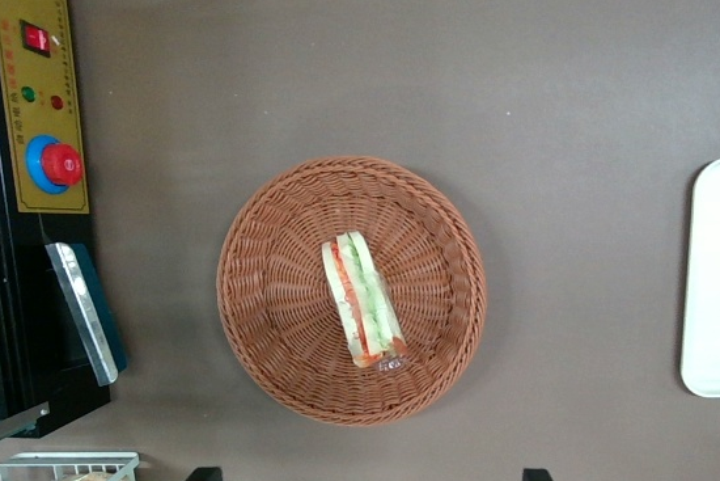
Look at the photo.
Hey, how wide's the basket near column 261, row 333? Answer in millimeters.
290
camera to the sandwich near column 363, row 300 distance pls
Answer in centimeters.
53.4
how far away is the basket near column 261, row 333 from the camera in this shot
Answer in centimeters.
59.2
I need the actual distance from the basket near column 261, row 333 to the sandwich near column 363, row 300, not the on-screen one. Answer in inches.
5.6
